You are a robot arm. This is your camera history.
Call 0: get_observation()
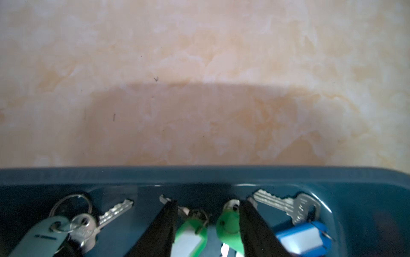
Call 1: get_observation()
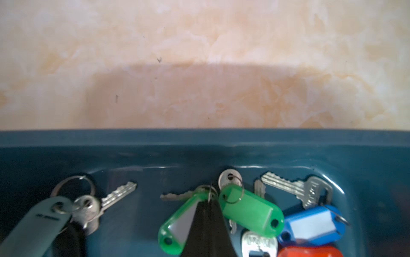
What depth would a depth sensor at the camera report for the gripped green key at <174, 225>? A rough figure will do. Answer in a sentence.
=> The range from the camera to the gripped green key at <174, 225> is 0.10 m.
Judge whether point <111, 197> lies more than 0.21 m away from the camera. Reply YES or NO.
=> NO
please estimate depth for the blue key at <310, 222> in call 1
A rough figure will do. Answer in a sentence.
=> The z-distance from the camera to the blue key at <310, 222> in call 1 is 0.10 m.
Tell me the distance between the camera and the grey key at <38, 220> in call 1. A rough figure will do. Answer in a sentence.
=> The z-distance from the camera to the grey key at <38, 220> in call 1 is 0.09 m.
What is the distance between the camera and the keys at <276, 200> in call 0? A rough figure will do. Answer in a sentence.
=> The keys at <276, 200> in call 0 appears at a camera distance of 0.11 m.
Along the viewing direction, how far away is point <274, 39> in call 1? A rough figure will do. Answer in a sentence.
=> The z-distance from the camera to point <274, 39> in call 1 is 0.13 m.
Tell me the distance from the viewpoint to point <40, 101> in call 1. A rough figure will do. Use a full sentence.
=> The distance between the camera and point <40, 101> in call 1 comes out to 0.12 m.
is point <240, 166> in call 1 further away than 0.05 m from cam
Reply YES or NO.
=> YES
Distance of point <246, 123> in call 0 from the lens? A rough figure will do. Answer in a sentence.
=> The distance from the camera to point <246, 123> in call 0 is 0.13 m.
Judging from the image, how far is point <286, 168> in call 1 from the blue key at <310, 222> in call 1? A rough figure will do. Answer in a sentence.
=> A string stretched from point <286, 168> in call 1 to the blue key at <310, 222> in call 1 would measure 0.04 m.
